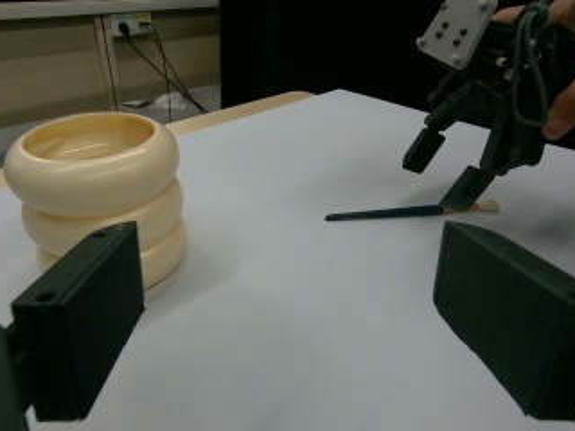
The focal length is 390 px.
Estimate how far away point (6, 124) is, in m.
1.45
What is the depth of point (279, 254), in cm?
30.7
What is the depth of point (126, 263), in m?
0.09
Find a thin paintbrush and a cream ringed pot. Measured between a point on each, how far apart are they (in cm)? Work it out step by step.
Thin paintbrush: pixel (489, 207), depth ≈ 37.4 cm
Cream ringed pot: pixel (90, 166), depth ≈ 21.0 cm
Gap in the image plane ≈ 31.4 cm
Depth gap = 37.4 − 21.0 = 16.4 cm
Straight-line distance = √(gap in the image plane² + depth gap²) = √(31.4² + 16.4²) = 35.4 cm
